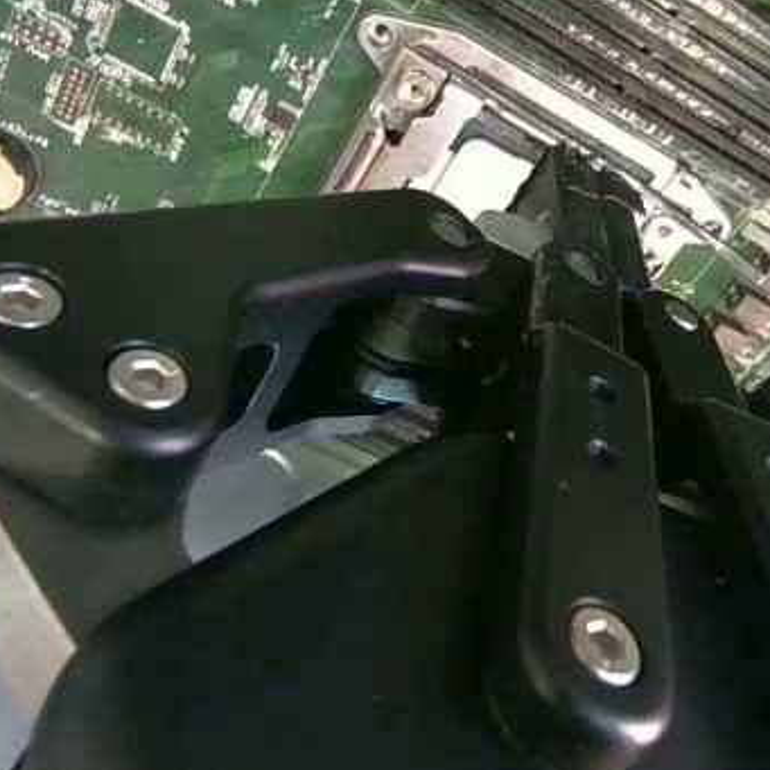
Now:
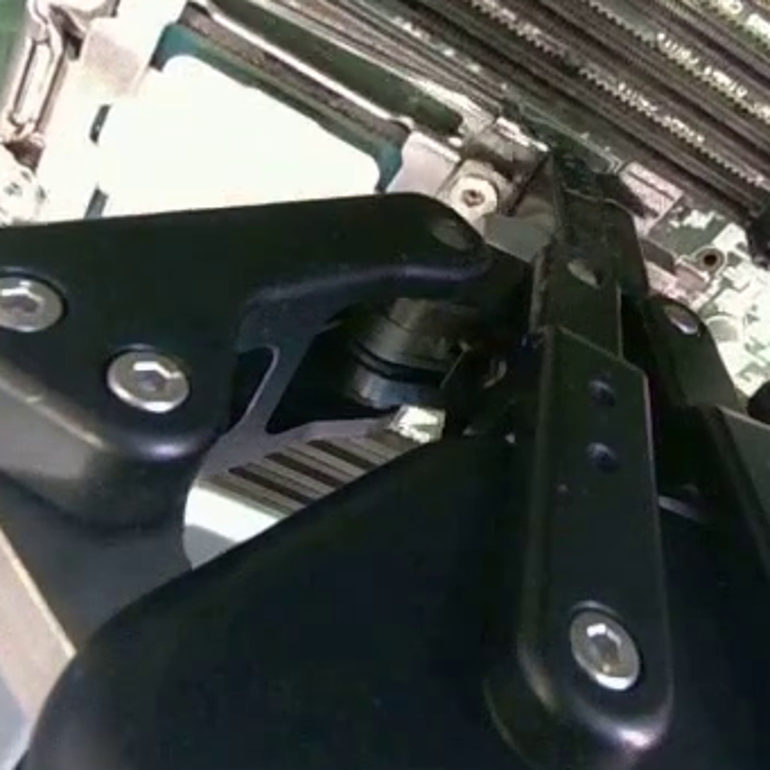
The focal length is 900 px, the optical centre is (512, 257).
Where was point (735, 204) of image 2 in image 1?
out of view
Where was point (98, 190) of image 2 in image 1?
hidden
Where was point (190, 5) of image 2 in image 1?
[484, 107]
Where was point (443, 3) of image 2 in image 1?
[654, 97]
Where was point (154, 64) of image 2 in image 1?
[452, 147]
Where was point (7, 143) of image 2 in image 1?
hidden
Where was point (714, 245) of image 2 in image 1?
out of view
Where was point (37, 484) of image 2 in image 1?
on the gripper
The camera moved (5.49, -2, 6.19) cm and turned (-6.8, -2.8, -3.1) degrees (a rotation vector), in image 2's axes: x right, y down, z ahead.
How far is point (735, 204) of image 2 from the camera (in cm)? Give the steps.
Match in image 1: out of view, so can't triangulate
Depth ≈ 15.4 cm
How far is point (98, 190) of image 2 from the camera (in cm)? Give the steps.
Match in image 1: hidden, so can't triangulate
Depth ≈ 15.7 cm
